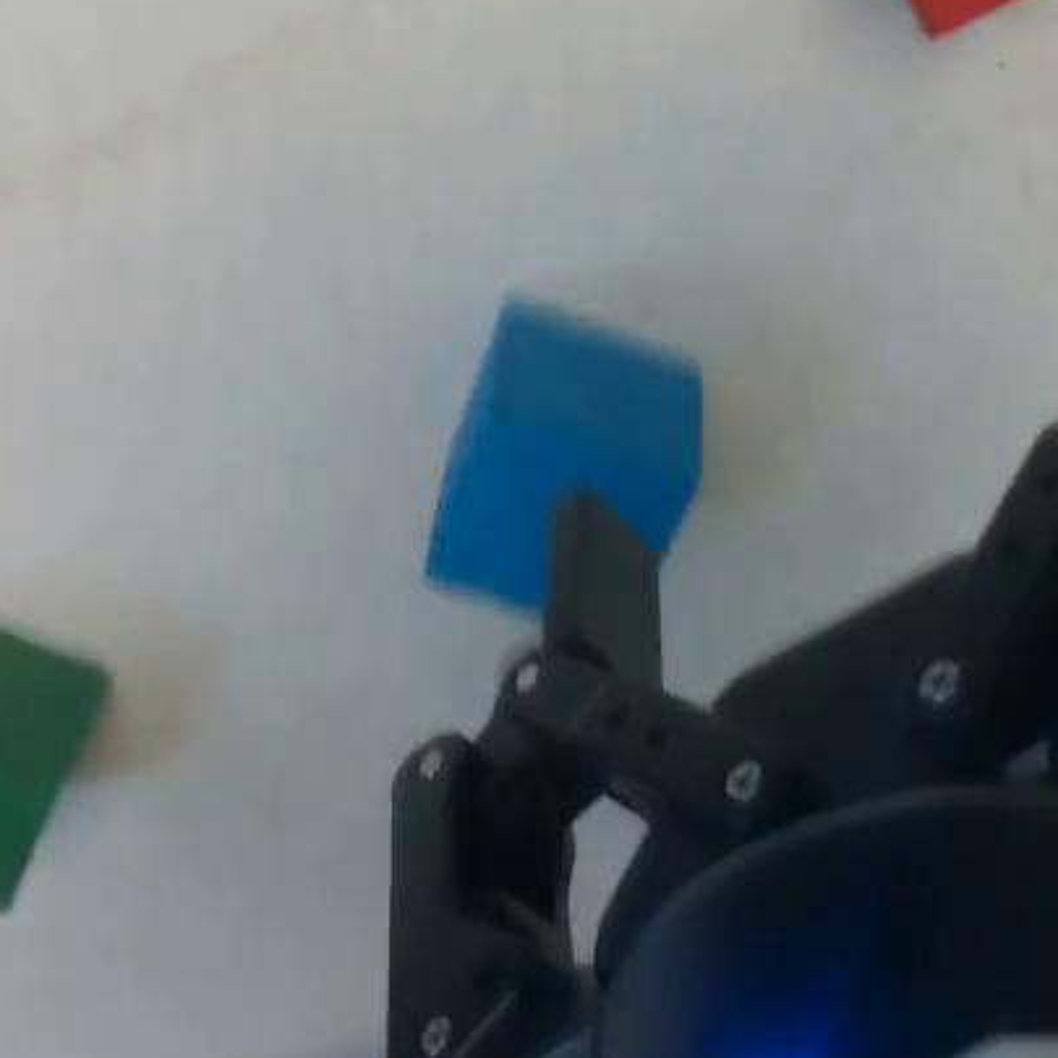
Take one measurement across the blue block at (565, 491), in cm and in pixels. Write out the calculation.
Actual size ~ 6.8 cm
Opposite edges: (524, 606), (621, 336)
Size in pixels = sqrt((621 - 524)**2 + (606 - 336)**2) = 287 px
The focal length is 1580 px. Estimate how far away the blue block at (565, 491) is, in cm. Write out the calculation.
Depth = focal length * actual size / size in pixels = 1580 * 6.8 / 287 = 37.4 cm
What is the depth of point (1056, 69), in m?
0.340
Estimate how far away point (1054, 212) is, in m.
0.358
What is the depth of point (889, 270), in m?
0.367
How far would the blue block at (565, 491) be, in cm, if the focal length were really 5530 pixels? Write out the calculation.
Depth = focal length * actual size / size in pixels = 5530 * 6.8 / 287 = 131.0 cm
